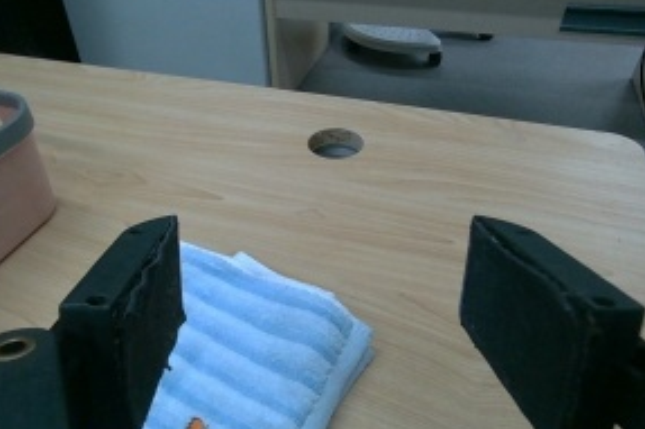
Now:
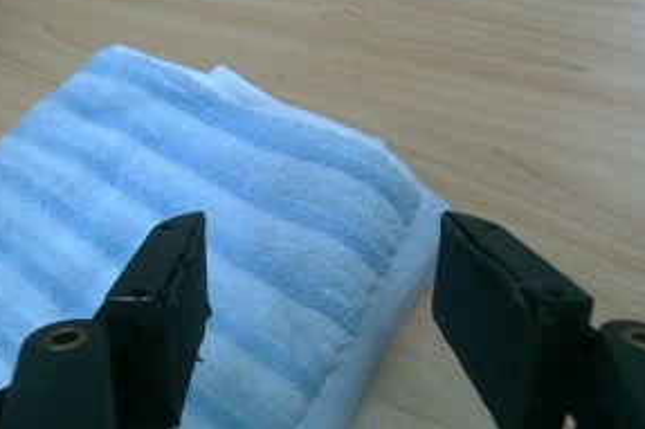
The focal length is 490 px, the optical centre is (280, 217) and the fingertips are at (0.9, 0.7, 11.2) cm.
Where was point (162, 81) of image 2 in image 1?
[209, 263]
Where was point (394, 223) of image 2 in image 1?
[338, 337]
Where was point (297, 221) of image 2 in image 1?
[289, 338]
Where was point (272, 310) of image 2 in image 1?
[279, 384]
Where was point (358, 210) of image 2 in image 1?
[319, 331]
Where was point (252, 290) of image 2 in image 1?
[267, 376]
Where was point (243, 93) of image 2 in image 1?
[256, 270]
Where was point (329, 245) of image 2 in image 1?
[305, 350]
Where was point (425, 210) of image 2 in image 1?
[356, 330]
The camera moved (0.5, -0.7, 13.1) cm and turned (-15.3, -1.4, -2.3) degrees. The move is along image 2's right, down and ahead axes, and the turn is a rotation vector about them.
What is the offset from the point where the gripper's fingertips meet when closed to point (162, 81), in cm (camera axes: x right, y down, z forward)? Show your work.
In image 1: (209, 263)
Lens distortion: small
With the camera's turn undone = (209, 263) rotated by (15.3, 1.4, 2.3) degrees = (221, 129)
Disparity in x = 221 - 162 = 59 px
Pixels from centre = 221 - 280 = -59 px
Depth = (focal length * move right - pixels from centre * move ahead) / disparity = (490 * 0.5 - (-59) * 13.1) / 59 = (245 - (-772.9)) / 59 = 1017.9 / 59 = 17.3 cm
Right of the camera = (x - centre x) * depth / focal length = (162 - 280) * 17.3 / 490 = -4.2 cm
Down from the camera = (y - centre y) * depth / focal length = (81 - 217) * 17.3 / 490 = -4.8 cm
From the fingertips = (right, down, depth) - fingertips = (-4.2, -4.8, 17.3) - (0.9, 0.7, 11.2) = (-5.1, -5.5, 6.1) cm
Between the fingers? no
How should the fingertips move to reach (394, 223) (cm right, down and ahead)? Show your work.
In image 1: (338, 337)
Lens distortion: small
With the camera's turn undone = (338, 337) rotated by (15.3, 1.4, 2.3) degrees = (346, 206)
Disparity in x = 346 - 394 = -48 px
Pixels from centre = 346 - 280 = 66 px
Depth = (focal length * move right - pixels from centre * move ahead) / disparity = (490 * 0.5 - 66 * 13.1) / (-48) = (245 - 864.6) / (-48) = -619.6 / (-48) = 12.9 cm
Right of the camera = (x - centre x) * depth / focal length = (394 - 280) * 12.9 / 490 = 3.0 cm
Down from the camera = (y - centre y) * depth / focal length = (223 - 217) * 12.9 / 490 = 0.2 cm
From the fingertips = (right, down, depth) - fingertips = (3.0, 0.2, 12.9) - (0.9, 0.7, 11.2) = (2.1, -0.5, 1.7) cm
Between the fingers? no
